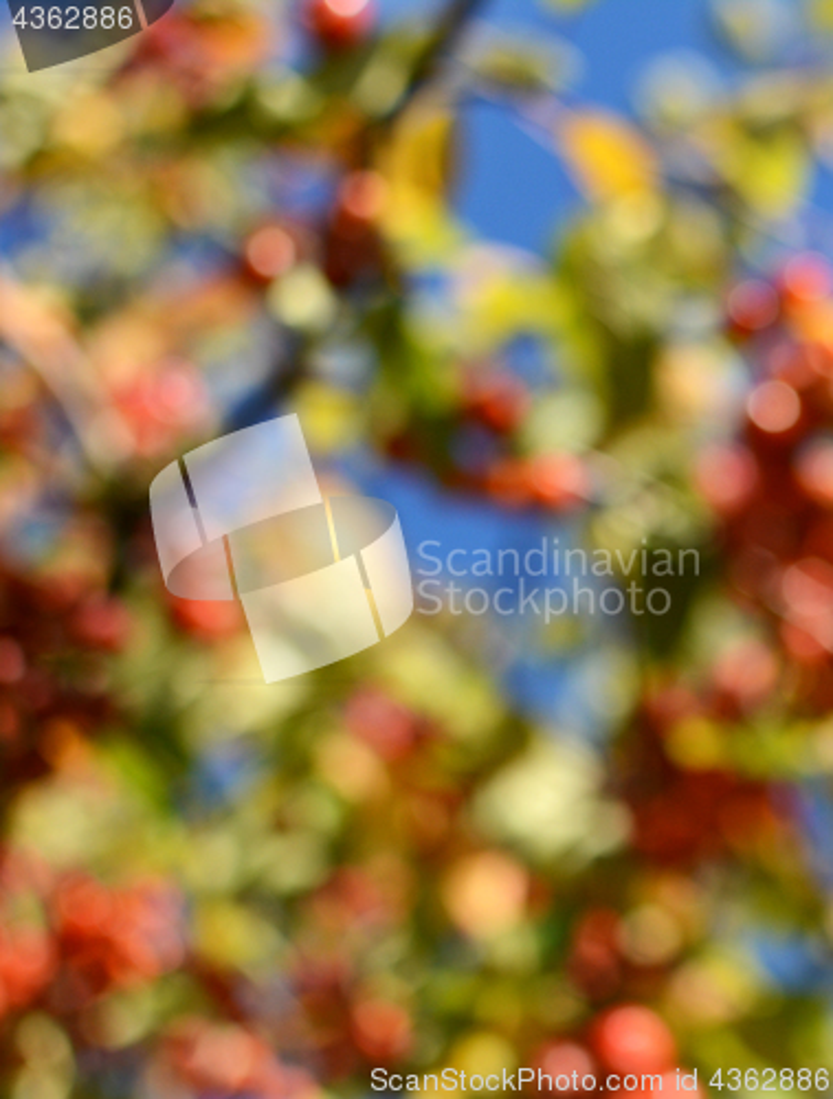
Prompt: is the red crab apple located at column 634, row 1040 closer than 42 inches to the camera
Response: yes

Prompt: What's the range from the camera to the yellow leaf located at column 607, row 154? Reply in plain English.
Response: Roughly 19.0 inches from the viewpoint.

Prompt: Say the depth of the spot at pixel column 667, row 755. Reply in plain English.
Response: The spot at pixel column 667, row 755 sits about 19.0 inches away.

